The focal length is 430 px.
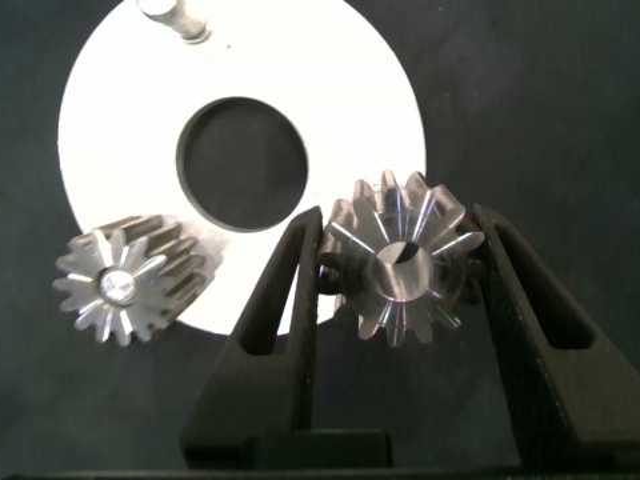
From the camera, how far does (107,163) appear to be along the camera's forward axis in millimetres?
170

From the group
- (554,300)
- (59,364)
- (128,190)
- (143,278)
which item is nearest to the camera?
(554,300)

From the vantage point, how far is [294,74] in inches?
6.13

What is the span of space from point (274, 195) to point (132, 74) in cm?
6.6

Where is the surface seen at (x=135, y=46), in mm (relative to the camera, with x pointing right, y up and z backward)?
(-65, 69, -159)

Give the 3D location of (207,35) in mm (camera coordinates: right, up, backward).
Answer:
(-39, 72, -155)

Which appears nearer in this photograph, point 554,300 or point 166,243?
point 554,300

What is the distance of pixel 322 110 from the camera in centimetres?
15.7

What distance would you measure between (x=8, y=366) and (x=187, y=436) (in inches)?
7.26

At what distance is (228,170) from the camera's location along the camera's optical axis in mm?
172

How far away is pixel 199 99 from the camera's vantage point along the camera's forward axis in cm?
16.1

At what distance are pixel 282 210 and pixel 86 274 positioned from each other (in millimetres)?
70

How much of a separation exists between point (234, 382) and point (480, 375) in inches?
5.56

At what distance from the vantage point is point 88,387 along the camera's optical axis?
203 mm

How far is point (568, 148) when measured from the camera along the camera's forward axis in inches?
6.13

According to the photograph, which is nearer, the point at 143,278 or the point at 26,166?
the point at 143,278

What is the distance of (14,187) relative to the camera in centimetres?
18.4

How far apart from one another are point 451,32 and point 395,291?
105 mm

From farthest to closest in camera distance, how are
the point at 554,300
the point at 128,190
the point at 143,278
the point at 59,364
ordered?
the point at 59,364 → the point at 128,190 → the point at 143,278 → the point at 554,300

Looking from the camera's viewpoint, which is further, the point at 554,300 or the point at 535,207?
the point at 535,207

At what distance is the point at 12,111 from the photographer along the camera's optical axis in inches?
6.99

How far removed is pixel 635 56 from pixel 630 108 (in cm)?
1.8

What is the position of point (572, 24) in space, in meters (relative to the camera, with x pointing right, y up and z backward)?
(0.091, 0.078, -0.147)
